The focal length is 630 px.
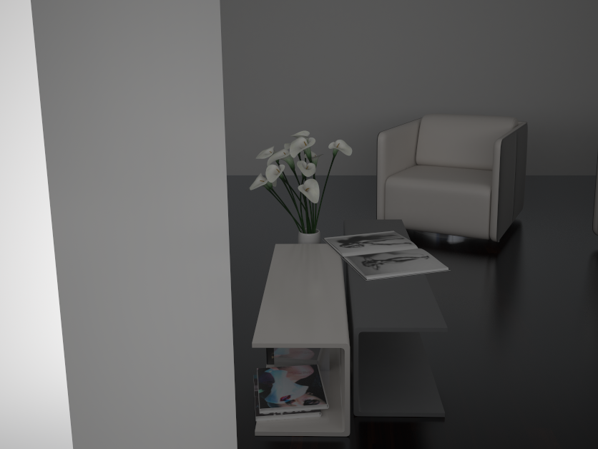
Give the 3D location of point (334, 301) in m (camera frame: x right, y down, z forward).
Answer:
(0.12, 0.27, 2.25)

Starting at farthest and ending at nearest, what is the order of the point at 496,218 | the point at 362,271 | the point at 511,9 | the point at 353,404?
the point at 511,9 > the point at 496,218 > the point at 362,271 > the point at 353,404

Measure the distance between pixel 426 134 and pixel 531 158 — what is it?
181 cm

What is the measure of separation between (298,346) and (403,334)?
0.83 meters

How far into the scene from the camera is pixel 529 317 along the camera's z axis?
2844mm

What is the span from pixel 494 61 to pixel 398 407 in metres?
4.12

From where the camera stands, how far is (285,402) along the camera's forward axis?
84.0 inches

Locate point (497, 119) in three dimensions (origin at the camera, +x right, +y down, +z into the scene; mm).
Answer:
(1327, -702, 4160)

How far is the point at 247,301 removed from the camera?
306cm

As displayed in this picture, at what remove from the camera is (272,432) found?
2.04 m

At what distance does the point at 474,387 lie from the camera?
2303 millimetres

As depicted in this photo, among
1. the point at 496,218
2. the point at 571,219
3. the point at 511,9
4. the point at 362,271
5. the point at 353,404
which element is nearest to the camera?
the point at 353,404

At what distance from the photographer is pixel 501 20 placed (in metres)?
5.35

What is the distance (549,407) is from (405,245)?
885mm

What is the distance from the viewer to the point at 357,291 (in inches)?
91.9

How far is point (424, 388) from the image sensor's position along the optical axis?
7.44ft

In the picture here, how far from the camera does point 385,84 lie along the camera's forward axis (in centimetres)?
558

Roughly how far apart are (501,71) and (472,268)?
272 centimetres

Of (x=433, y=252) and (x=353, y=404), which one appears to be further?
(x=433, y=252)

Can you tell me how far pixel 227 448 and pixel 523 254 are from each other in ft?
12.1

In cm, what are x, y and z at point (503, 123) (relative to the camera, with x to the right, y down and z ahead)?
(135, -67, 412)

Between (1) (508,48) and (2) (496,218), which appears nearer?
(2) (496,218)

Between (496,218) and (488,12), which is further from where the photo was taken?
(488,12)
